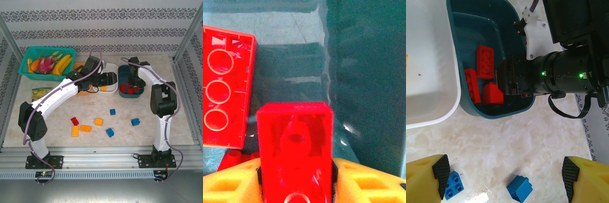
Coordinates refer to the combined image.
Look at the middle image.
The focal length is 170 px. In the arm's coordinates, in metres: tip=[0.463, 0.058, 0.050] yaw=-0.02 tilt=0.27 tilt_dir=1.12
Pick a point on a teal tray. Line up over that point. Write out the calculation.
Teal tray: pixel (365, 63)
Where the gripper would land: (298, 166)
Gap right in the image ~ 0.036 m
Gap up in the image ~ 0.056 m
Image right, in the arm's axes = (cos(yaw), sin(yaw)) = (cos(-0.02), sin(-0.02)) = (1.000, -0.020)
Image up, in the arm's axes = (-sin(yaw), cos(yaw)) = (0.020, 1.000)
Move = gap right * image right + gap up * image up = 0.036 * (1.000, -0.020) + 0.056 * (0.020, 1.000) = (0.037, 0.055) m
Goal = tip + move = (0.463, 0.058) + (0.037, 0.055) = (0.500, 0.113) m
Distance to move = sqrt(0.037**2 + 0.055**2) = 0.066 m
Lined up before moving (within 0.02 m)? 0.066 >= 0.02, so no
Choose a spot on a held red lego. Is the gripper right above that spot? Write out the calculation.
Held red lego: pixel (294, 135)
Where the gripper would land: (298, 166)
Gap right in the image ~ -0.003 m
Gap up in the image ~ 0.024 m
Image right, in the arm's axes = (cos(yaw), sin(yaw)) = (cos(-0.02), sin(-0.02)) = (1.000, -0.020)
Image up, in the arm's axes = (-sin(yaw), cos(yaw)) = (0.020, 1.000)
Move = gap right * image right + gap up * image up = -0.003 * (1.000, -0.020) + 0.024 * (0.020, 1.000) = (-0.003, 0.024) m
Goal = tip + move = (0.463, 0.058) + (-0.003, 0.024) = (0.460, 0.082) m
Distance to move = sqrt((-0.003)**2 + 0.024**2) = 0.024 m
Lined up (within 0.02 m)? 0.024 >= 0.02, so no
